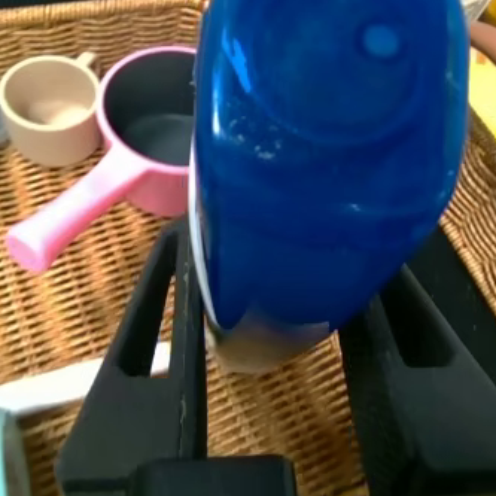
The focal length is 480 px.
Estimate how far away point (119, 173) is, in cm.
22.7
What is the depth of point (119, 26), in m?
0.294
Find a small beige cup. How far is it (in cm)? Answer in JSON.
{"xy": [48, 90], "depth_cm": 28.8}
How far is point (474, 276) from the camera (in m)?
0.308
